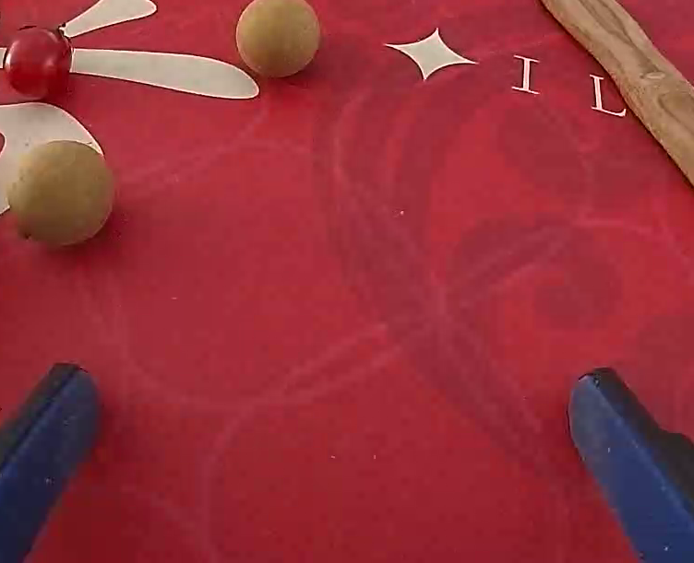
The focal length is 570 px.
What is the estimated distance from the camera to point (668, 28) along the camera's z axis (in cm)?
18.9

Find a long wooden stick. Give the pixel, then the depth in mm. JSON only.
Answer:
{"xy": [652, 95], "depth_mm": 155}

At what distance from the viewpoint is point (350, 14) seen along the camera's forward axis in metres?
0.181

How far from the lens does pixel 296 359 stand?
121 millimetres

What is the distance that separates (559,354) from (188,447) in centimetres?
8.3

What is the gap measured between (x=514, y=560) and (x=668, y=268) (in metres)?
0.084

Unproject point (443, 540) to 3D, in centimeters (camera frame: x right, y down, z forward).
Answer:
(1.9, 5.1, 10.3)

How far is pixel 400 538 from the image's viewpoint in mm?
103

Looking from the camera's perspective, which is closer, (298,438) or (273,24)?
(298,438)

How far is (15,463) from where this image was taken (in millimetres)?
76

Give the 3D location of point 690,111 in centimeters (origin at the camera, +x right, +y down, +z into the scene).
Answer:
(11.0, -5.0, 15.2)

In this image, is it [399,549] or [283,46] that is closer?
[399,549]

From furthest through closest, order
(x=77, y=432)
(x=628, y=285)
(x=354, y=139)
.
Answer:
(x=354, y=139)
(x=628, y=285)
(x=77, y=432)

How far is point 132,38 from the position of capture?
173 mm

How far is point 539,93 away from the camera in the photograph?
0.539 feet

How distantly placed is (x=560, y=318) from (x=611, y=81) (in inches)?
3.73

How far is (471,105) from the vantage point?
16.0 centimetres

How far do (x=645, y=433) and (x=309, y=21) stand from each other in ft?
0.436
